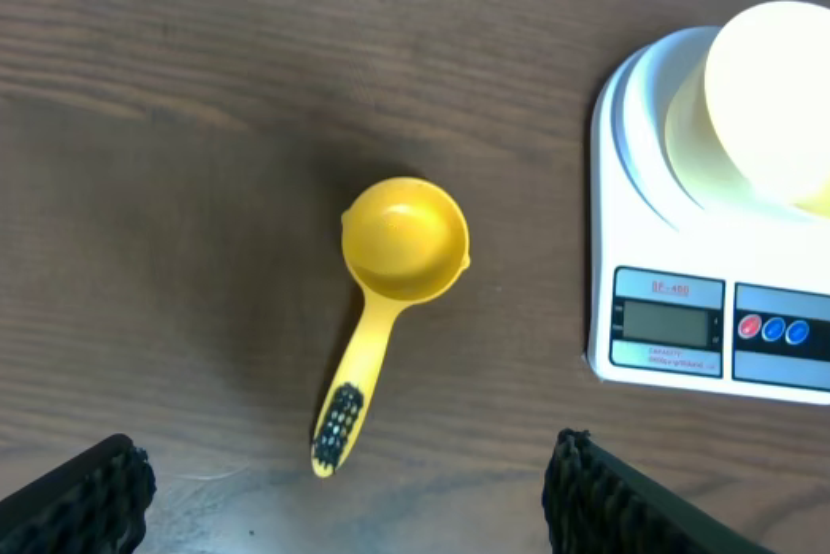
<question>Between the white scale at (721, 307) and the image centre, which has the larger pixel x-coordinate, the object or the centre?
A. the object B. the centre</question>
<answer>A. the object</answer>
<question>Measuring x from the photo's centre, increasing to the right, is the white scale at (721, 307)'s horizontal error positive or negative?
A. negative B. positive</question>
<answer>B. positive</answer>
